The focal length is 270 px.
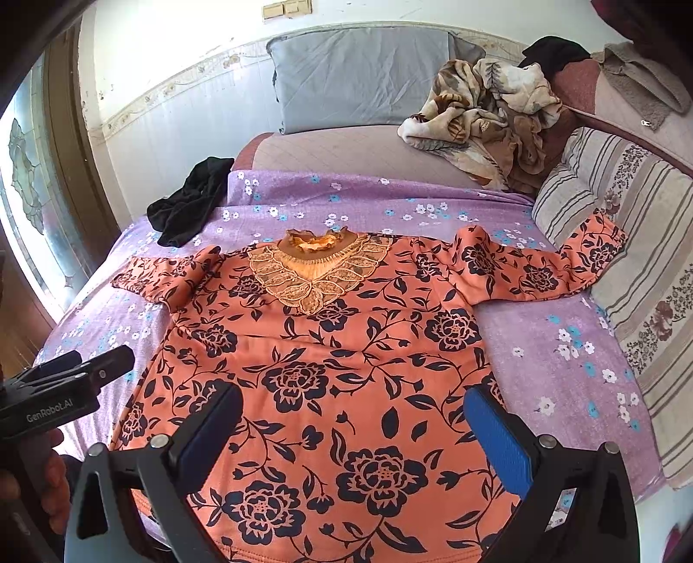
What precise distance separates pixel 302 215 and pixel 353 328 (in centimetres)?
39.5

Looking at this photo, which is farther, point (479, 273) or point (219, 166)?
point (219, 166)

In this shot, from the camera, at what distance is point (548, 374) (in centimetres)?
25.9

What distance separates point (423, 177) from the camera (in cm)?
58.8

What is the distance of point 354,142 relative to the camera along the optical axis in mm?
611

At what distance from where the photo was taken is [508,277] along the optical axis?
0.399m

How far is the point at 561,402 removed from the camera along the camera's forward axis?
225mm

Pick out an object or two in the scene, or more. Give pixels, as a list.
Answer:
- striped cushion [641, 277]
- grey pillow [360, 74]

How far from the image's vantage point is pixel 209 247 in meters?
0.481

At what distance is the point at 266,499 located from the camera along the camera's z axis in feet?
0.625

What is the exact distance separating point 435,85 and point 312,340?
29.79 inches

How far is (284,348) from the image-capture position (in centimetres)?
32.2

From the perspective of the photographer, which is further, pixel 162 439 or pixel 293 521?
pixel 293 521

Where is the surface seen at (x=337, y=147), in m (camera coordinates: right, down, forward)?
(-0.037, -0.413, 0.612)

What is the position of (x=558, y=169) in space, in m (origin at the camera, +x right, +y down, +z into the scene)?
(0.543, -0.354, 0.471)

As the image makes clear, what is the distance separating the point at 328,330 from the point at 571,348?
351 millimetres

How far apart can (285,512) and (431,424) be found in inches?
6.58

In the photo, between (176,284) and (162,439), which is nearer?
(162,439)
